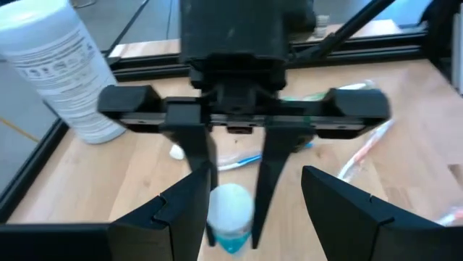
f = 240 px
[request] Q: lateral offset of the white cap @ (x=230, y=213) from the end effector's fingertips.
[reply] 11 mm left.
